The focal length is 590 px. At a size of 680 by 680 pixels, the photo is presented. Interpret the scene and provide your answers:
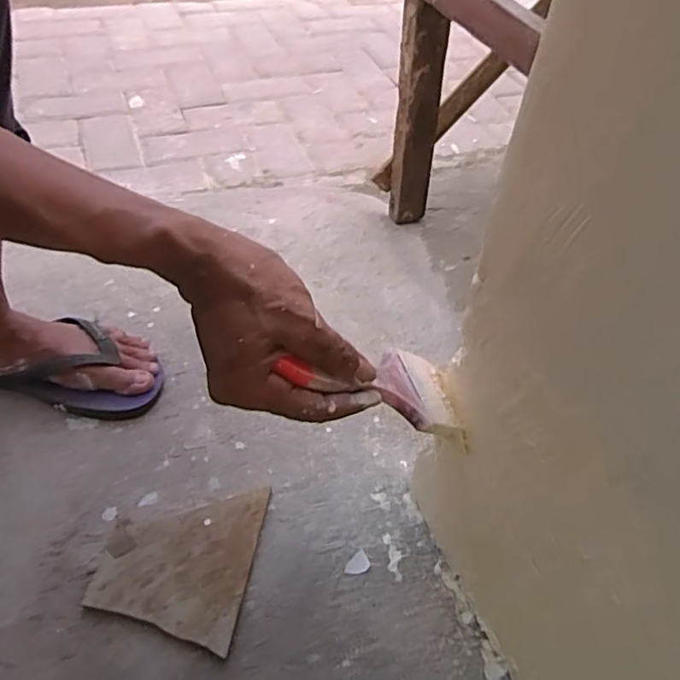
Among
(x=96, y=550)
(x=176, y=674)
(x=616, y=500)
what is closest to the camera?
(x=616, y=500)

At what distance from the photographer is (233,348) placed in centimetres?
32.5

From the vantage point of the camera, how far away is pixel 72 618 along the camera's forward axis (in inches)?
18.91

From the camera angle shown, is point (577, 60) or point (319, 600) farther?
point (319, 600)

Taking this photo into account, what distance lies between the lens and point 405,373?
415 mm

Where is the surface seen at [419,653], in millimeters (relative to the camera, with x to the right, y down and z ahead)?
(63, 251, 473)

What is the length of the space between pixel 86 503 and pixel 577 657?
43.3cm

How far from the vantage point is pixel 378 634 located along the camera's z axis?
0.481 m

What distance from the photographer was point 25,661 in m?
0.453

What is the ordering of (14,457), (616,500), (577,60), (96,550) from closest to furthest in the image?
(577,60) < (616,500) < (96,550) < (14,457)

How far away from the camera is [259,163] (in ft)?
3.768

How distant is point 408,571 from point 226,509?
174 mm

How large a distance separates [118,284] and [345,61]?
0.981 metres

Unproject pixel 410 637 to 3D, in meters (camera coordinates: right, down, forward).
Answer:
(0.057, 0.243, 0.480)

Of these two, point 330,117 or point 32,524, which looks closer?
point 32,524

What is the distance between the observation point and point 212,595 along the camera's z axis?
48.9 centimetres

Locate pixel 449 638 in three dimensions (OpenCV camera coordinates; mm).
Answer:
(90, 243, 480)

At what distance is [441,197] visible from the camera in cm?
107.7

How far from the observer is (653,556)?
0.888 ft

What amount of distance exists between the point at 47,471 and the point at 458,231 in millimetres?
713

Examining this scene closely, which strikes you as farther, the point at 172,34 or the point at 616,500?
the point at 172,34

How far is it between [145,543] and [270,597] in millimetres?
122

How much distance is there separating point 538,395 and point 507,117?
1.181 meters
